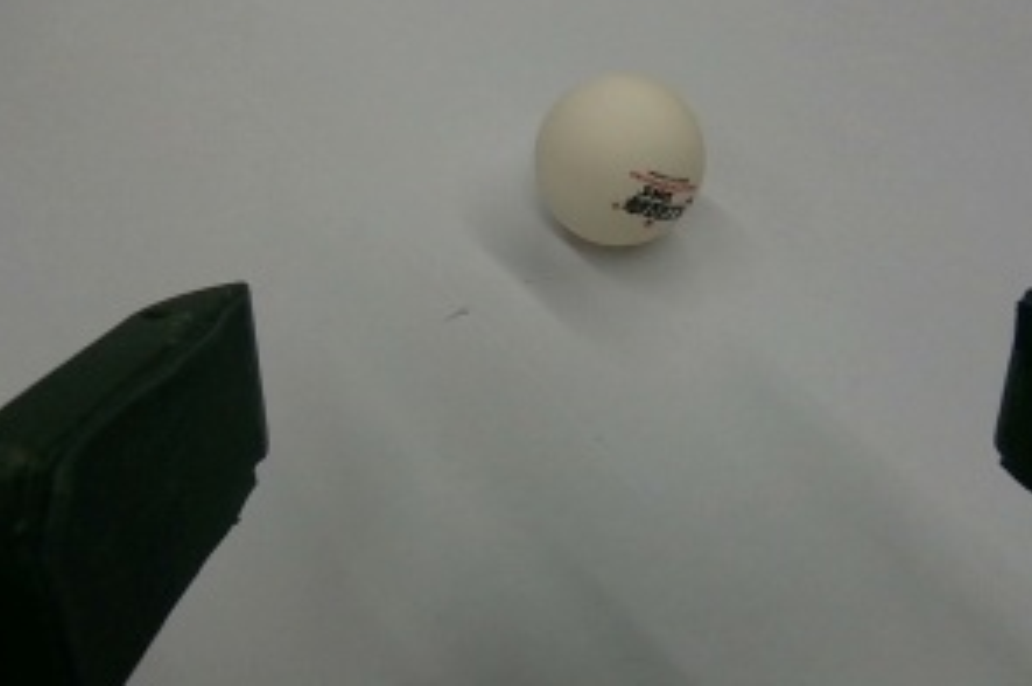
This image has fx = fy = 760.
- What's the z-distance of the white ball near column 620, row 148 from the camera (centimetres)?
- 16.1 cm
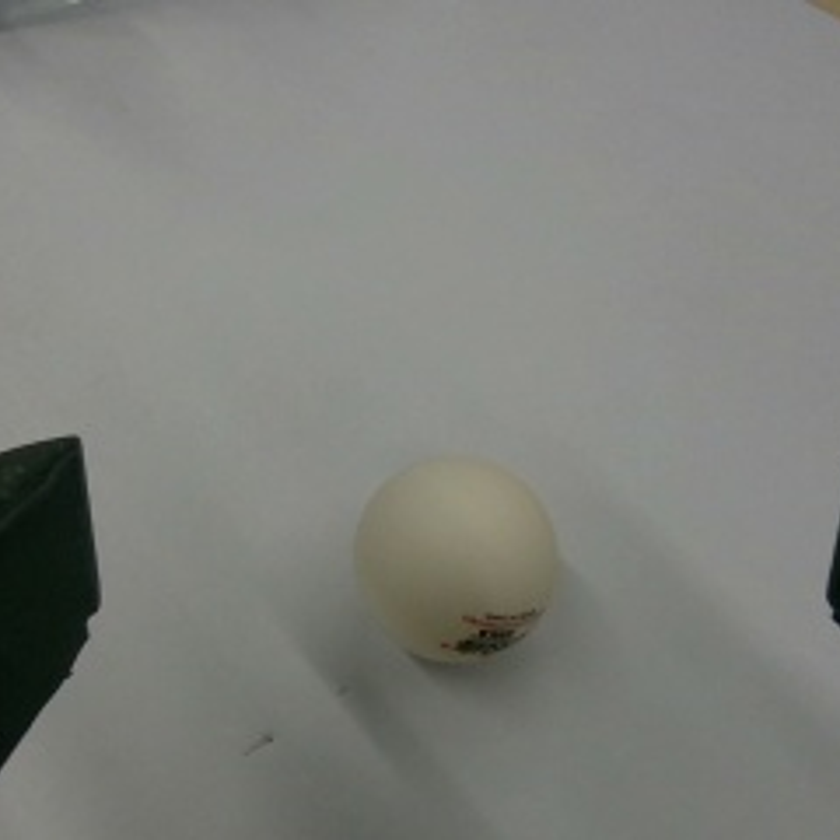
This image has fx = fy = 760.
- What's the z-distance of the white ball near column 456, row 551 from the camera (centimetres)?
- 13.5 cm
